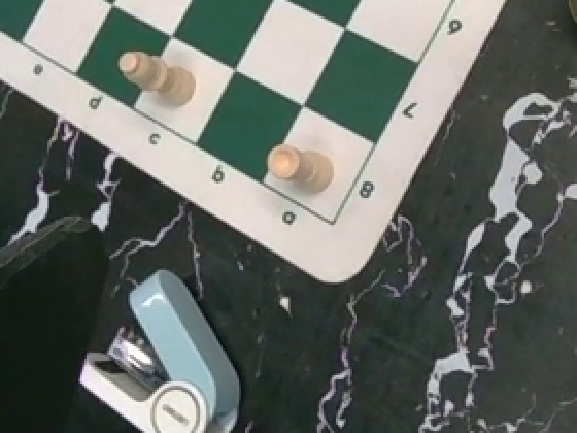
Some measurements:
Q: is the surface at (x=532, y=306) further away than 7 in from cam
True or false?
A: true
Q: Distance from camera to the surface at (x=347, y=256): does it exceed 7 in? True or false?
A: true
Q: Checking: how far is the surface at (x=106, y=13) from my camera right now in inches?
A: 16.6
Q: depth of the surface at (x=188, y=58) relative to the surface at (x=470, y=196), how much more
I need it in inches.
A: 2.2
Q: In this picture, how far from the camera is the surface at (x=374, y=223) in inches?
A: 14.1
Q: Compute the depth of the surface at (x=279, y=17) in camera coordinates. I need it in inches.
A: 15.1
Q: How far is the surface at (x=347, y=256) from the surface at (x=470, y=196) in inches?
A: 2.2
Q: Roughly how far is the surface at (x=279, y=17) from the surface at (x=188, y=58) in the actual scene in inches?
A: 1.8
